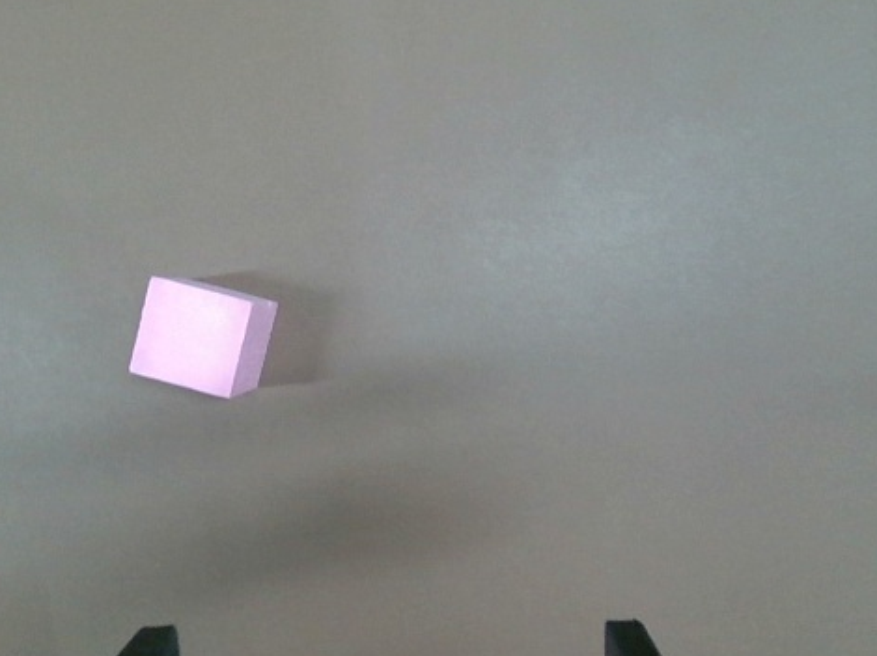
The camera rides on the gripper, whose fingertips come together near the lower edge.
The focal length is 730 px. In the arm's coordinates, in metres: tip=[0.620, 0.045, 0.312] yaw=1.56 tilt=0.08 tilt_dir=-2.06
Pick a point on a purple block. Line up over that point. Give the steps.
Purple block: at (204, 334)
Going straight down, the gripper lands at: (456, 422)
Error right in the image ≈ -0.144 m
Error up in the image ≈ 0.061 m
Image right, in the arm's axes = (cos(yaw), sin(yaw)) = (cos(1.56), sin(1.56)) = (0.011, 1.000)
Image up, in the arm's axes = (-sin(yaw), cos(yaw)) = (-1.000, 0.011)
Move = error right · image right + error up · image up = -0.144 · (0.011, 1.000) + 0.061 · (-1.000, 0.011) = (-0.063, -0.143) m
New position = tip + move = (0.620, 0.045) + (-0.063, -0.143) = (0.557, -0.098) m
Length of the move = √((-0.063)² + (-0.143)²) = 0.156 m
Lined up before the move (within 0.02 m)? 0.156 ≥ 0.02, so no
